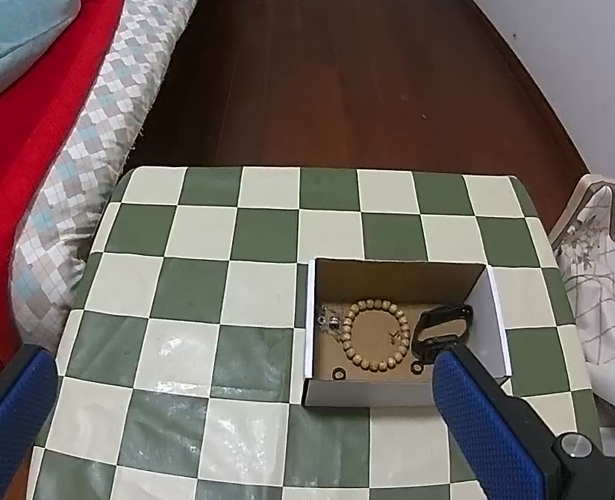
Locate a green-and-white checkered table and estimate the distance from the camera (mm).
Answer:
[210,425], 399 mm

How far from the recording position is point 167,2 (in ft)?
3.146

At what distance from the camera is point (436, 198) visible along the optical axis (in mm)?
586

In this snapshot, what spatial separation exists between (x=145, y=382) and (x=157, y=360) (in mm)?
27

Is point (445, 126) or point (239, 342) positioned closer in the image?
point (239, 342)

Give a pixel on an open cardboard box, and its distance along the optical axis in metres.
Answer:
[396,283], 0.459 metres

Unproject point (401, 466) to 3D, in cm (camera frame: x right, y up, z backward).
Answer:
(9.1, -19.9, -38.4)

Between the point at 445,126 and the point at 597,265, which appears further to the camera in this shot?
the point at 445,126

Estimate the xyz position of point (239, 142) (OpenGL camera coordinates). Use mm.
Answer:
(-195, 315, -1308)

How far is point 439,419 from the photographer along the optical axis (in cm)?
41.2

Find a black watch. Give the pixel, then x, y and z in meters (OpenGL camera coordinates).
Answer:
(442, 324), at (0.146, -0.080, -0.473)

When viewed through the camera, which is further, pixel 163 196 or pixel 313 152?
pixel 313 152

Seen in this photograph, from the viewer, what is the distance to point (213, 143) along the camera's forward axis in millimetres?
1305

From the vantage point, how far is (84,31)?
760 millimetres

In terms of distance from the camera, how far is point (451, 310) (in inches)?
17.95

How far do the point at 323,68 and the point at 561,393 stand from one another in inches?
56.01

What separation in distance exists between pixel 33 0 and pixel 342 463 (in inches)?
36.07

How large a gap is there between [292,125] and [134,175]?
84.5 cm

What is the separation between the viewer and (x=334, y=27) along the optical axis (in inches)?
70.57

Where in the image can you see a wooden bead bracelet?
[378,333]

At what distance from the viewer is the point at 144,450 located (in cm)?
37.7
